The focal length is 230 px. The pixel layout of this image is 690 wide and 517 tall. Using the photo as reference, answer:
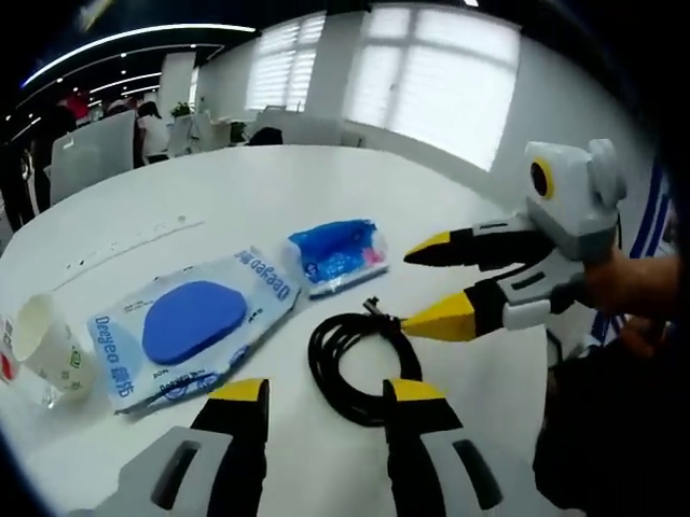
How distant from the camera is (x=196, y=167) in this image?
1.588 feet

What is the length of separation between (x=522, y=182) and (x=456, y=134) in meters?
0.648

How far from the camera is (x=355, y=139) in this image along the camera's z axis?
2048 mm

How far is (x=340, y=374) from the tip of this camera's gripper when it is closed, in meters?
0.062

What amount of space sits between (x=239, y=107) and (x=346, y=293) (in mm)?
4255

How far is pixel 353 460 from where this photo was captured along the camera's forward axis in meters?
0.123

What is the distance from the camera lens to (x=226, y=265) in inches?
9.67

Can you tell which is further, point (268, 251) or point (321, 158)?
point (321, 158)

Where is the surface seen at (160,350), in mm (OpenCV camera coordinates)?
(-153, 70, 138)

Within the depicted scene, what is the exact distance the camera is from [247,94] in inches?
106.75

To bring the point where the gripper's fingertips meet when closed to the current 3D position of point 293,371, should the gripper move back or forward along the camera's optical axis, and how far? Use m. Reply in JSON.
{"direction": "forward", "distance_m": 0.049}

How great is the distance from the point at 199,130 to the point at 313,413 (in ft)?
8.225

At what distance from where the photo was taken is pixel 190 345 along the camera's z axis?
15.2cm

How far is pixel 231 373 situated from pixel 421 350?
0.176m

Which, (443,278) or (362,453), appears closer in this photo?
(362,453)

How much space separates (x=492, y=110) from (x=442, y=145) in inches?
22.14

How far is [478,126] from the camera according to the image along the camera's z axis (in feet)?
4.208

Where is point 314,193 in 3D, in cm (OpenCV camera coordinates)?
(-5.2, -14.3, 41.8)

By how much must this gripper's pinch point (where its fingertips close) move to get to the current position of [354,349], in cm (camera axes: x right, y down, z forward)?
(1.4, 2.3, 7.3)

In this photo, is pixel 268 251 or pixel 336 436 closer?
pixel 336 436

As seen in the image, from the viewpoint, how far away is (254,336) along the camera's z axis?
0.182 metres

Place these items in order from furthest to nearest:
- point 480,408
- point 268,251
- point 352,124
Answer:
point 352,124
point 268,251
point 480,408

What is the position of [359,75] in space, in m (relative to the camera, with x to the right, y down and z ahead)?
(0.183, -1.930, 1.680)

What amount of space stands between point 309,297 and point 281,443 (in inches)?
5.71

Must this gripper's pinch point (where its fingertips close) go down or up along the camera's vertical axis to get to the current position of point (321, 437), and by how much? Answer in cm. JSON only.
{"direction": "down", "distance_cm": 7.5}

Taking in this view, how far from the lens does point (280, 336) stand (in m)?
0.194

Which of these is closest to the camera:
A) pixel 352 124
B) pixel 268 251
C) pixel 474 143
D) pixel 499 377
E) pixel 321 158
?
pixel 499 377
